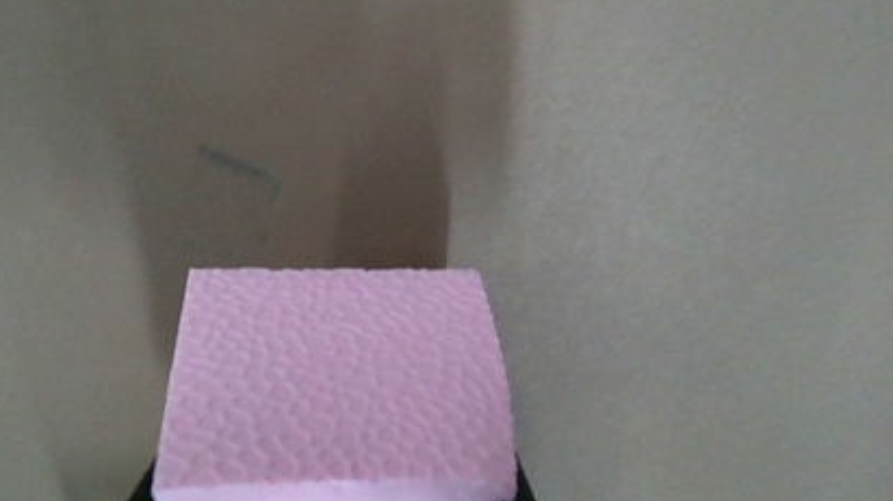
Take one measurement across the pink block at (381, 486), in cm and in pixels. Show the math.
Physical size ≈ 5.4 cm
Edges: (154, 486), (514, 486)
Size in pixels = 514 − 154 = 360 px
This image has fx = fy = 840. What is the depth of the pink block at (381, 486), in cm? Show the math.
Depth = focal length × physical size ÷ size in pixels = 840 × 5.4 ÷ 360 = 12.6 cm
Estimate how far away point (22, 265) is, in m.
0.20
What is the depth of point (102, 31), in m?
0.18
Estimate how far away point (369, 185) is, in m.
0.19
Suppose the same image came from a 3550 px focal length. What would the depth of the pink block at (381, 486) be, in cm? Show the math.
Depth = focal length × physical size ÷ size in pixels = 3550 × 5.4 ÷ 360 = 53.2 cm
